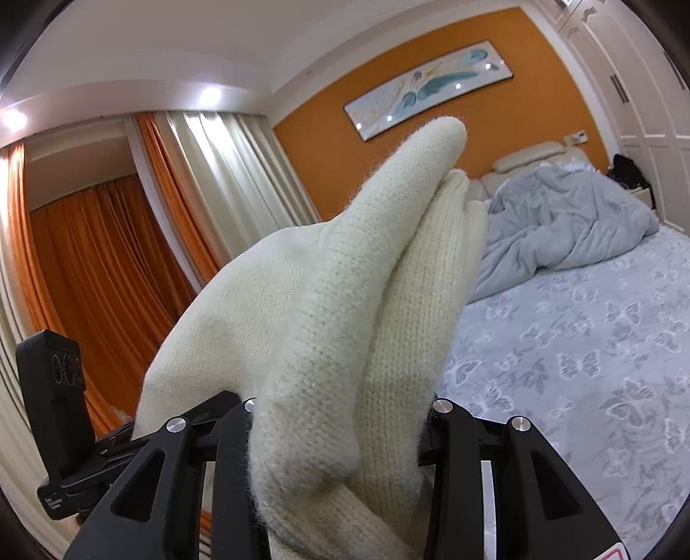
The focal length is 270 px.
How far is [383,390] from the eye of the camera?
7.3 cm

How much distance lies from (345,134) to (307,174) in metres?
0.558

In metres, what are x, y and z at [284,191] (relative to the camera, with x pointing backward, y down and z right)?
(-2.230, -0.871, -0.550)

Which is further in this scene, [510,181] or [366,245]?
[510,181]

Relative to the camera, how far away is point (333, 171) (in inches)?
91.90

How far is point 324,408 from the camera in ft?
0.212

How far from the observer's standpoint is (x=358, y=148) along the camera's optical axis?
84.50 inches

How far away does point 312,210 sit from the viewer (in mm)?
2502

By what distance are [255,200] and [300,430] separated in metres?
2.081

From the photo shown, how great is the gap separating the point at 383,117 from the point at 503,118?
3.348ft

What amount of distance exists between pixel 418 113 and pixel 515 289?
167.9 cm

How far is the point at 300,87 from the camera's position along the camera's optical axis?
2.003m

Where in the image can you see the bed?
(582,343)

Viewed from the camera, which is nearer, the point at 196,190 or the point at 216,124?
the point at 196,190

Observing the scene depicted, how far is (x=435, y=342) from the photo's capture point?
77mm

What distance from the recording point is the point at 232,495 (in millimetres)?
45

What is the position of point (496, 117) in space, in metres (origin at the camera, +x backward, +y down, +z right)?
(-1.555, -1.375, 1.195)

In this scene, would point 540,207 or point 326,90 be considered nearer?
point 540,207
